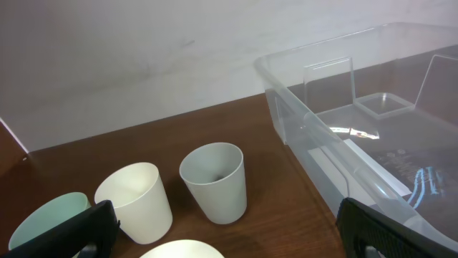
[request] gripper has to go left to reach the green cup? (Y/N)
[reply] Y
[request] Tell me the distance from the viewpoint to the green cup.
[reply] 28.6 cm
